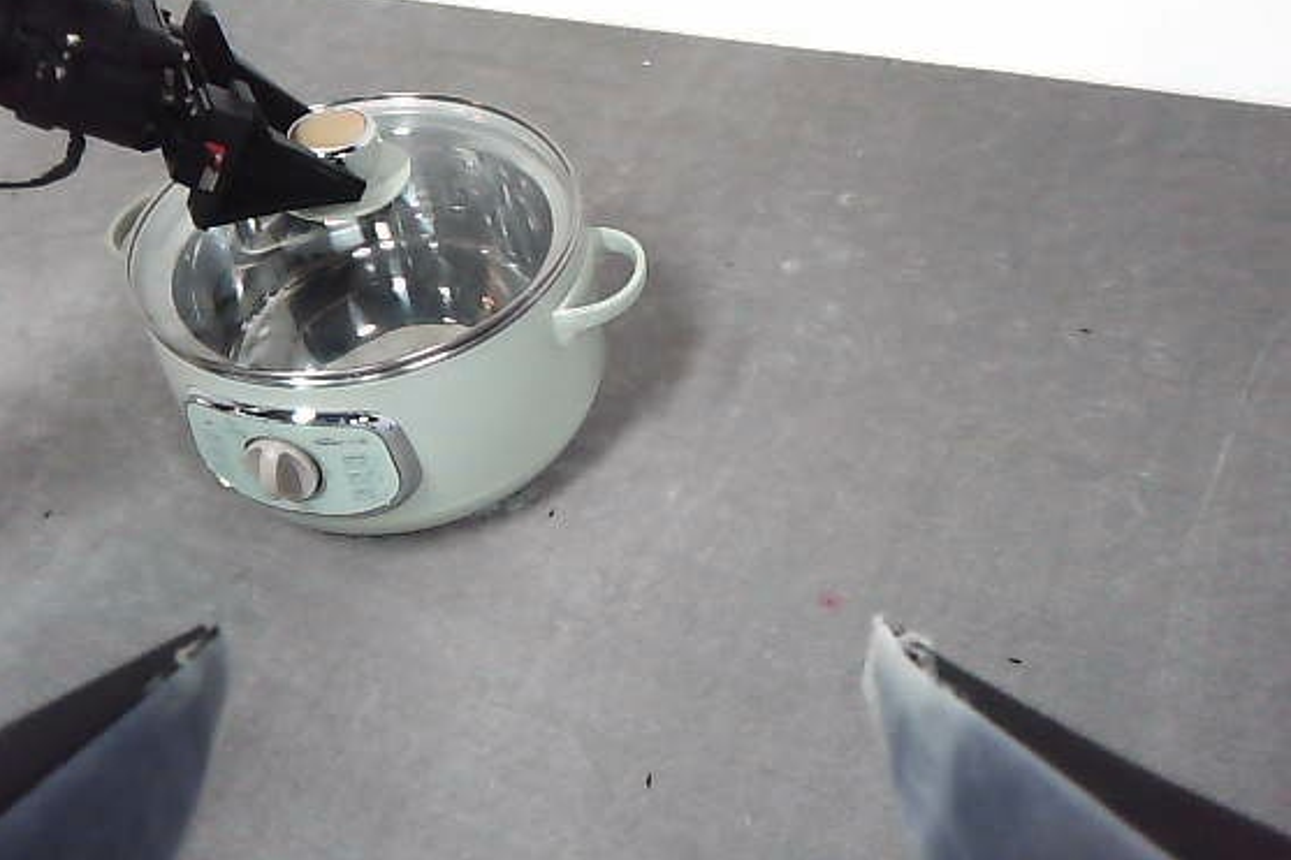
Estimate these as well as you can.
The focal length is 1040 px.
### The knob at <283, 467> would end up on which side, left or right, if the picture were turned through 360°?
left

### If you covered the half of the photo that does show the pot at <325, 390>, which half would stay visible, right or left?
right

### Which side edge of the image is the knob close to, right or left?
left

